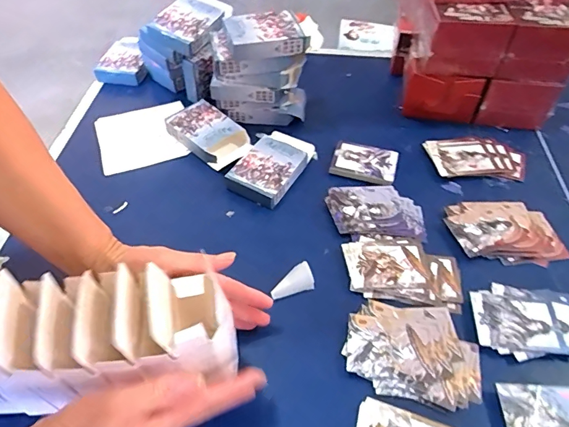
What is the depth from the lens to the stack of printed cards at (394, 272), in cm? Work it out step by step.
Edges: (344, 262), (461, 281)
Actual size across the view: about 13.9 cm
Apparent size = sqrt((461 - 344)^2 + (281 - 262)^2) = 119 px
Focal length: about 430 px
Depth = focal length * actual size / apparent size = 430 * 13.9 / 119 = 50.2 cm
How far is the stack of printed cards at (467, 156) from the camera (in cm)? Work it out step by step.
Edges: (426, 153), (525, 158)
Actual size across the view: about 14.8 cm
Apparent size = sqrt((525 - 426)^2 + (158 - 153)^2) = 99 px
Depth = focal length * actual size / apparent size = 430 * 14.8 / 99 = 64.3 cm
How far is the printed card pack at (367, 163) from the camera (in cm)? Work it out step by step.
Edges: (332, 156), (396, 170)
Actual size across the view: about 9.5 cm
Apparent size = sqrt((396 - 332)^2 + (170 - 156)^2) = 66 px
Depth = focal length * actual size / apparent size = 430 * 9.5 / 66 = 61.9 cm
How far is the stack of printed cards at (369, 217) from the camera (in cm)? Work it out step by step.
Edges: (326, 206), (423, 215)
Actual size across the view: about 12.8 cm
Apparent size = sqrt((423 - 326)^2 + (215 - 206)^2) = 97 px
Depth = focal length * actual size / apparent size = 430 * 12.8 / 97 = 56.7 cm
